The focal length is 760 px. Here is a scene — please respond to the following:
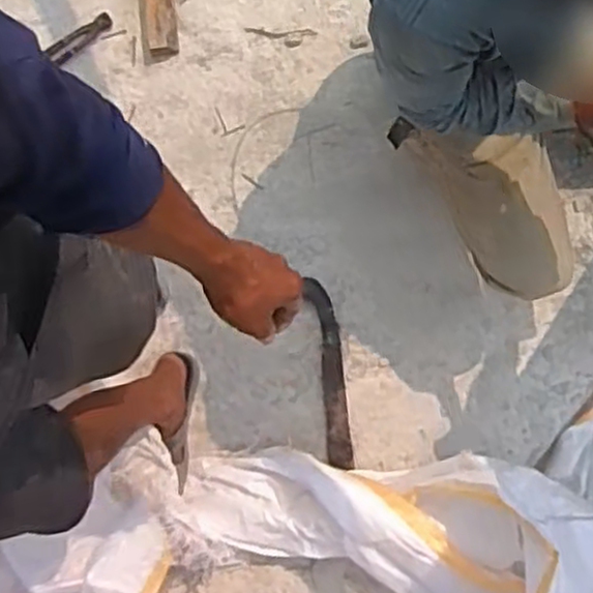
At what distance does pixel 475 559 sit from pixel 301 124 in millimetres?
828

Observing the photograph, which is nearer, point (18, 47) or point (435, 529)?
point (18, 47)

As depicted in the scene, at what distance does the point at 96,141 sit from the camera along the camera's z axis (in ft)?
1.341

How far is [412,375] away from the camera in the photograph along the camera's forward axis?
148.7 cm

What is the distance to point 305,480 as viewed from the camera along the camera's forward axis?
139.6 centimetres

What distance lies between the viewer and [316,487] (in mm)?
1379

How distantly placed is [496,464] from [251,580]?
475 mm

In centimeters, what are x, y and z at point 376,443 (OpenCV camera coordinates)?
(14.5, 25.6, 147.9)

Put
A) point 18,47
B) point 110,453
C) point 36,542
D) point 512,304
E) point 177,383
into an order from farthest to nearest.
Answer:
point 512,304 > point 177,383 > point 36,542 > point 110,453 > point 18,47

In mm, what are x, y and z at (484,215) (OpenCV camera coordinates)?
(295, -130, 1199)

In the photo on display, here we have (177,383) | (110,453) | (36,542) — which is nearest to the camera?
(110,453)

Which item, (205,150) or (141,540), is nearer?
(141,540)

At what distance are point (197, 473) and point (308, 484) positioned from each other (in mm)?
203

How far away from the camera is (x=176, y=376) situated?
1.383 meters

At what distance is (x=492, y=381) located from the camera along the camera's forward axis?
1.493 meters

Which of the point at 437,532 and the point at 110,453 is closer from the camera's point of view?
the point at 110,453

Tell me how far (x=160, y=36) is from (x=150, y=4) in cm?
7.5

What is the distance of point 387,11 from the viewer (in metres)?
0.794

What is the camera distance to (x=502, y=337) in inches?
58.90

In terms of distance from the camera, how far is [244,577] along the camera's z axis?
1.470m

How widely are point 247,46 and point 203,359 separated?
62.3cm

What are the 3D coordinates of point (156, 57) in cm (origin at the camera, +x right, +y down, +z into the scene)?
(-28.0, -47.5, 145.8)

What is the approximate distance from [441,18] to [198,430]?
0.929 m
